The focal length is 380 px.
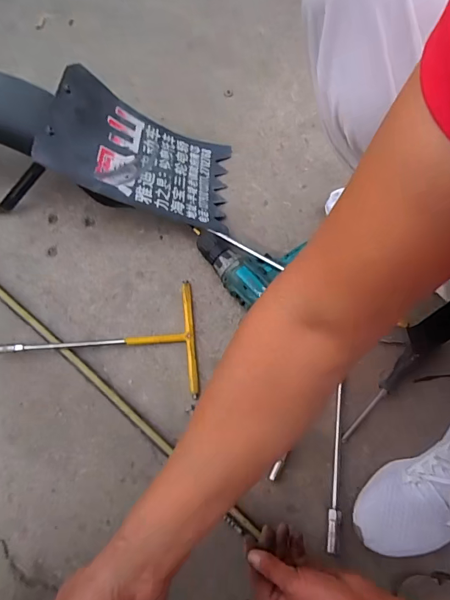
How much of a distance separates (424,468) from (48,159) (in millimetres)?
620

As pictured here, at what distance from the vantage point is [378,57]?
0.972 feet

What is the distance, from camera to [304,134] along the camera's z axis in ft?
2.38

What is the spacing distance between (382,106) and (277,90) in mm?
501

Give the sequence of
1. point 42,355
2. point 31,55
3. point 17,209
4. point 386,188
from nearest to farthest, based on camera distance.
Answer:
1. point 386,188
2. point 42,355
3. point 17,209
4. point 31,55

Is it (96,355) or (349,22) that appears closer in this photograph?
(349,22)

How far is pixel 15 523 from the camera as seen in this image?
480 mm

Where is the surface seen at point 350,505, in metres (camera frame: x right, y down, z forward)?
(0.169, 0.277, 0.508)

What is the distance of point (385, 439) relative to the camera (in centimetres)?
54.1

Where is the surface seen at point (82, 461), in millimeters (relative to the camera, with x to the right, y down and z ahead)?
(-195, 220, 510)

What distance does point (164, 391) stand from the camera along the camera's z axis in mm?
547

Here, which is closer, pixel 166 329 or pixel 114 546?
pixel 114 546

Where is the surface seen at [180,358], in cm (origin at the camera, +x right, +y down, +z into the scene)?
(-6.7, 8.8, 56.5)

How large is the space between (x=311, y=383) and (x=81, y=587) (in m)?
0.23

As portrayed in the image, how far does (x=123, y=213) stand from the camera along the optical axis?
641 mm

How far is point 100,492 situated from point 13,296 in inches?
12.38

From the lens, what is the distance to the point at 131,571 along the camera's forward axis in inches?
11.16

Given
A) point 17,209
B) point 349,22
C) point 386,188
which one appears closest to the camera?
point 386,188

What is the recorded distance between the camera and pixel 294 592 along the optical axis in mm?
351

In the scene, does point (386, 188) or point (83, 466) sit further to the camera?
point (83, 466)

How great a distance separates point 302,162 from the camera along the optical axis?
0.70 metres

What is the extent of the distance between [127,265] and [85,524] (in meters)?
0.37

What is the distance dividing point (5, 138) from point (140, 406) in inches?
16.46
